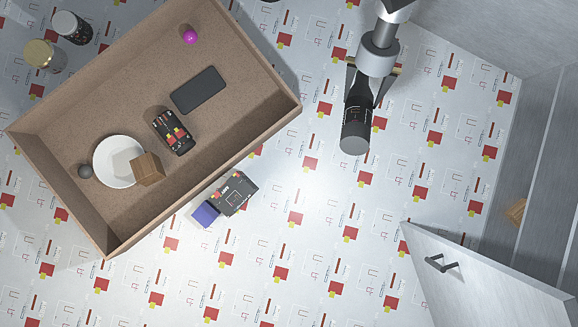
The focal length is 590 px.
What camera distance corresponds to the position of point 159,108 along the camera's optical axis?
1.58 meters

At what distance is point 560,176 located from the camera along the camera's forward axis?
1.32 metres

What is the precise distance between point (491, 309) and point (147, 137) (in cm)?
100.2

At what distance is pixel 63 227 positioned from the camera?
5.199ft

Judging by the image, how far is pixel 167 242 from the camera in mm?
1582

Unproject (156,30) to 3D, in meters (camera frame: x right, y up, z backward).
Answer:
(-0.340, 0.341, -1.517)

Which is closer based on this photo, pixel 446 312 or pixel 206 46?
pixel 446 312

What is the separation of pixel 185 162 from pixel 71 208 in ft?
1.02

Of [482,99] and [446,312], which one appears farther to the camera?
[482,99]

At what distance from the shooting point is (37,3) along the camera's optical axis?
5.226 ft

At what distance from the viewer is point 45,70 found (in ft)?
5.01

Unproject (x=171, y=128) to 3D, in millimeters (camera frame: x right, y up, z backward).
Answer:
(-302, 90, -1519)

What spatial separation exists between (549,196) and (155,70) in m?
1.03

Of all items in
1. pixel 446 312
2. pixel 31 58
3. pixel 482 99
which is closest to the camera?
pixel 446 312

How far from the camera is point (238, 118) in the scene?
1.58m

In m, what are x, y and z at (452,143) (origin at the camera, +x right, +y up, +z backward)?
(0.437, 0.054, -1.579)

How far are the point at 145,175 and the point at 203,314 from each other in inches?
16.00

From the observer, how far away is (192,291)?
1580 millimetres

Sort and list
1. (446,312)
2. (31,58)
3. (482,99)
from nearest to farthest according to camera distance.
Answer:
(446,312)
(31,58)
(482,99)

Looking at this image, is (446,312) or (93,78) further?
(93,78)

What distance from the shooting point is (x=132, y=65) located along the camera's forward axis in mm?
1586

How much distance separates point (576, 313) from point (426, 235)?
2.087 ft

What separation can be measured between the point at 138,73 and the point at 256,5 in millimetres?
367
